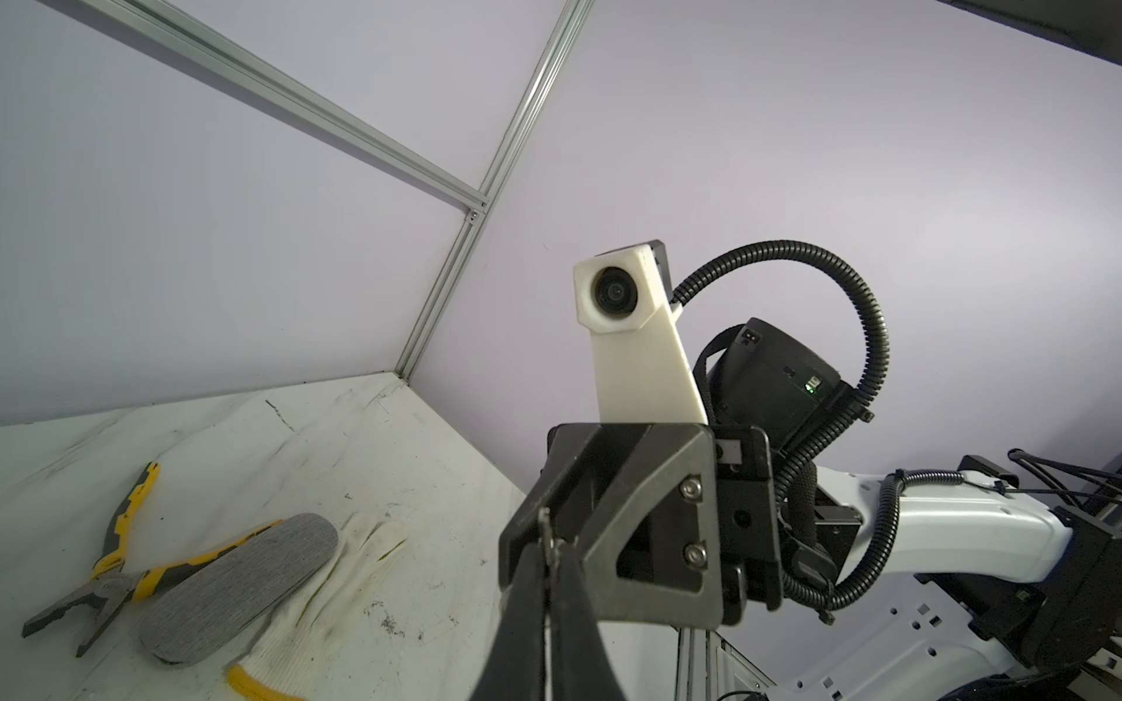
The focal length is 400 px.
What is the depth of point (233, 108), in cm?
40.8
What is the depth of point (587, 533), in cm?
10.9
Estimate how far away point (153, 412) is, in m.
0.47
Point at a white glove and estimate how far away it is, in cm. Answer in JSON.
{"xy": [278, 673], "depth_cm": 32.9}
